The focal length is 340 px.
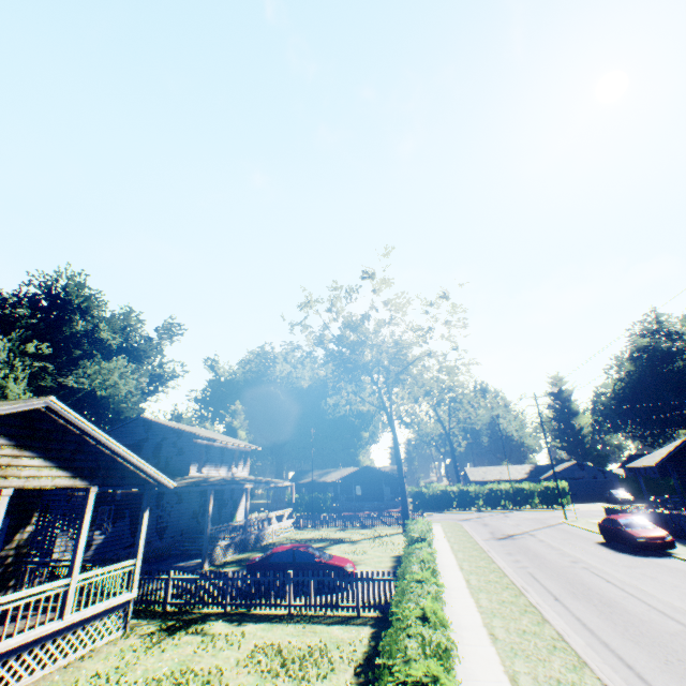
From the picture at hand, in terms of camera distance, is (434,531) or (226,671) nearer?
(226,671)

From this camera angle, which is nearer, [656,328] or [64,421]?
[64,421]

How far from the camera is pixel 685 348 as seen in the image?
64.1 meters

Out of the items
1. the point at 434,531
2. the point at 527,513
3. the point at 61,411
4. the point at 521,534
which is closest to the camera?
the point at 61,411

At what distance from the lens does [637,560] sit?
685 inches

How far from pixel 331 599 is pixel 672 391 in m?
78.4

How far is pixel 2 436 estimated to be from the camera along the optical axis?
852cm

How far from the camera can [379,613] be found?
11938 millimetres

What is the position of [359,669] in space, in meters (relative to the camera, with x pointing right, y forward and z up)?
(0.41, 8.48, -8.07)

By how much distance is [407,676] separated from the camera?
5074mm

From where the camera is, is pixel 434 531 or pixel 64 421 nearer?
pixel 64 421

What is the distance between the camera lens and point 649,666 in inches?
318

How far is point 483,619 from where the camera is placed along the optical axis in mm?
10836

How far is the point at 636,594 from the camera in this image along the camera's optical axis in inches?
498

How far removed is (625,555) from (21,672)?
25260mm

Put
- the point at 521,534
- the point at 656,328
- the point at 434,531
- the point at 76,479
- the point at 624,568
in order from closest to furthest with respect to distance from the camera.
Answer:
the point at 76,479 < the point at 624,568 < the point at 521,534 < the point at 434,531 < the point at 656,328

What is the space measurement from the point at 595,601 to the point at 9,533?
21.3 meters

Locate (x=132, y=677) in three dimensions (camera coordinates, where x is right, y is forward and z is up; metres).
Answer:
(-5.25, 8.55, -8.35)

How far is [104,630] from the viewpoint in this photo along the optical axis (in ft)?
35.0

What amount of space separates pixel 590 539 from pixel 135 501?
29.8m

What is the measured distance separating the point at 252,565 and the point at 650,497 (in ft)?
106

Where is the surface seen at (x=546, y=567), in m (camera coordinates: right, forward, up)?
(9.94, 16.78, -10.99)

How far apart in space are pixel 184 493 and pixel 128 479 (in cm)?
1610
